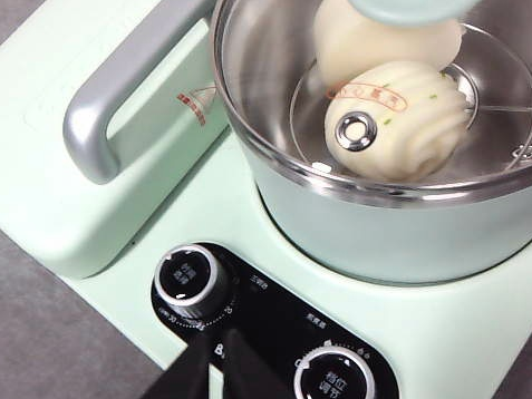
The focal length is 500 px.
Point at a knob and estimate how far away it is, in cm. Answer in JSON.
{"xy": [191, 281], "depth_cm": 24.1}
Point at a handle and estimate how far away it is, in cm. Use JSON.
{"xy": [92, 108], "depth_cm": 24.0}
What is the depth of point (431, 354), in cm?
21.9
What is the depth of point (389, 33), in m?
0.21
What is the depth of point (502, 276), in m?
0.23
